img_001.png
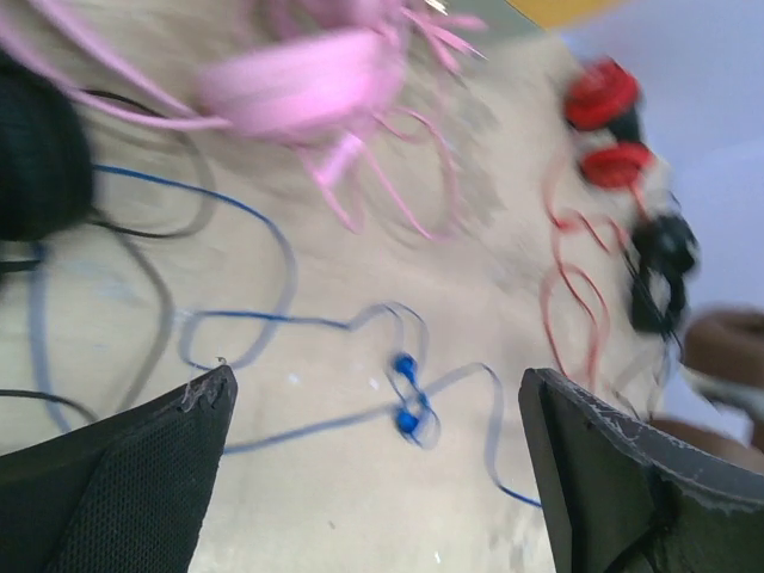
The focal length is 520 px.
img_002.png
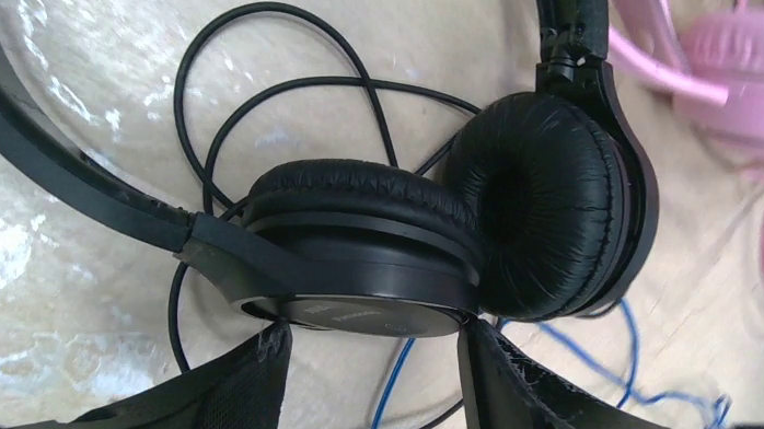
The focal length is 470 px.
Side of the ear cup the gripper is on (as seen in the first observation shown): right
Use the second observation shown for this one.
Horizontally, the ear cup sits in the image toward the right.
